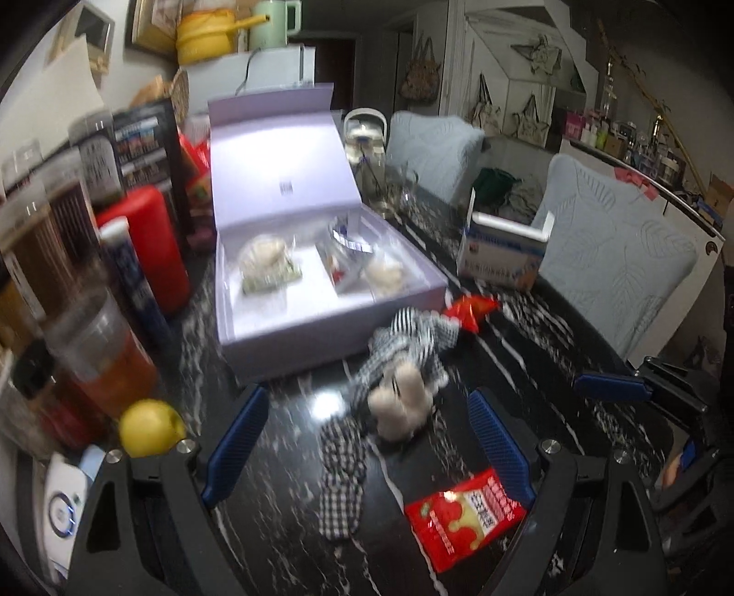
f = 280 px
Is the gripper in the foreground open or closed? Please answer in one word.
Open
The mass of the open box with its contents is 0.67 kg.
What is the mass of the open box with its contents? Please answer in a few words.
0.67 kg
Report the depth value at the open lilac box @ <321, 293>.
about 0.336m
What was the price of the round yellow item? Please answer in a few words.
The photo cannot tell.
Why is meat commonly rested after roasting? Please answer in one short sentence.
Resting helps the meat retain its juices when it is carved.
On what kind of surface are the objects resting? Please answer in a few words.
A black, marble-patterned tabletop
